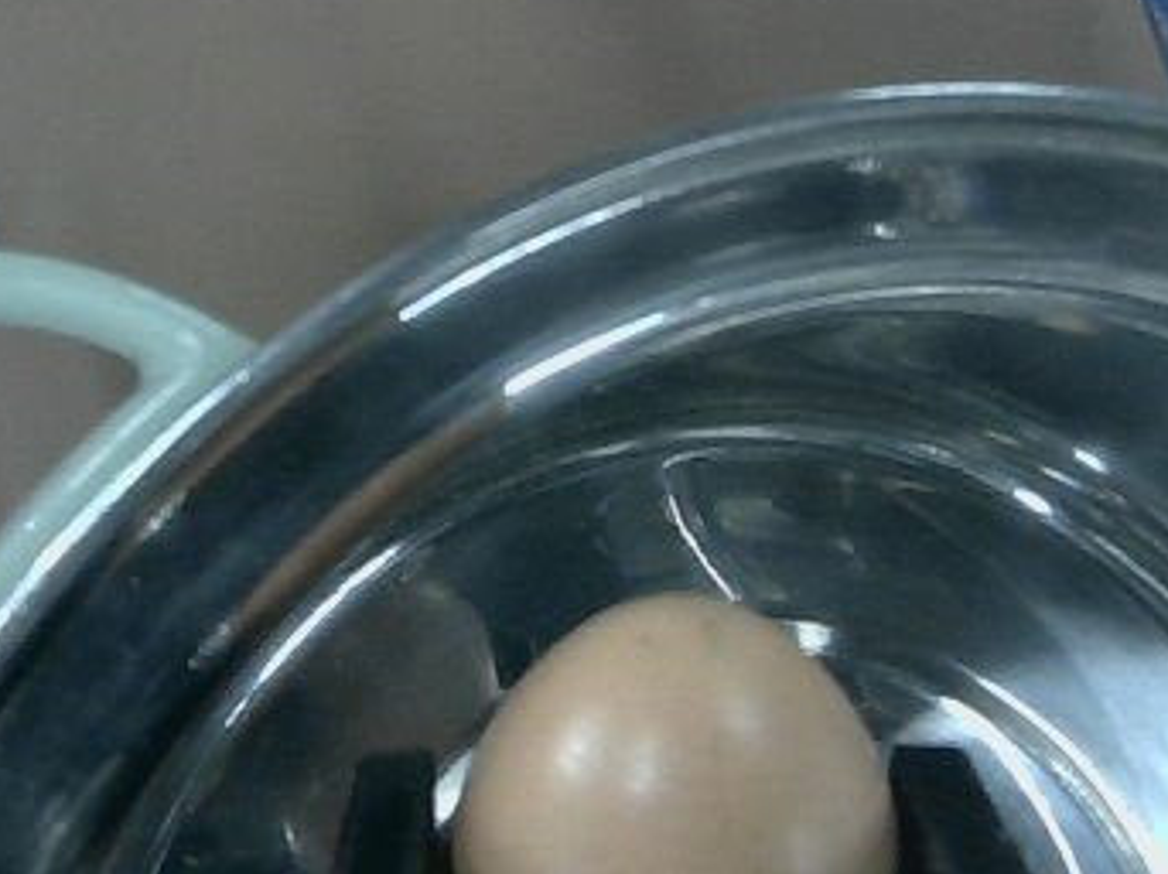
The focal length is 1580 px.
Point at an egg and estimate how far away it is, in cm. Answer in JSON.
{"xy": [674, 838], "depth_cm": 13.5}
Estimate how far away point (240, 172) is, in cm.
27.9
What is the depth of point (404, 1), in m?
0.292
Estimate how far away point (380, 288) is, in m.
0.151
